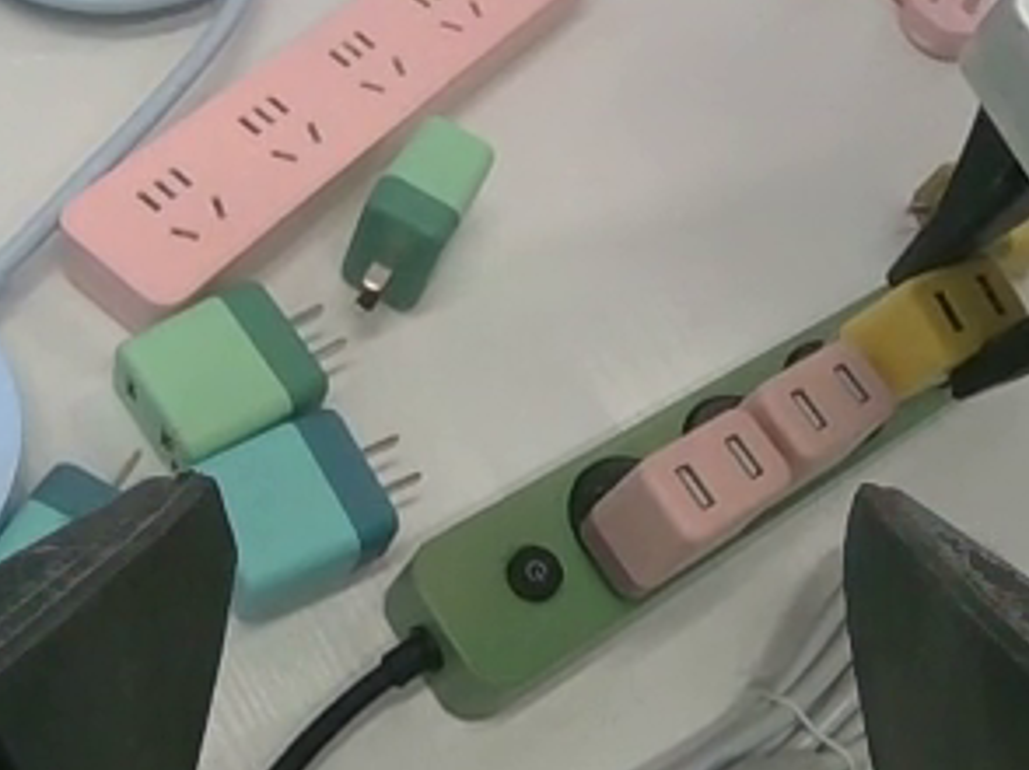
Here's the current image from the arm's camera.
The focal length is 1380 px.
What translation vector, in centimeters, points from the camera to the yellow plug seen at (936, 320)? Axes: x right, y down, z forward. Answer: (10.0, -0.9, 37.9)
Determine the 3D coordinates of the green power strip in the camera frame, defined as x right, y down, z forward, and express them in centimeters. Answer: (-1.8, 6.4, 36.5)
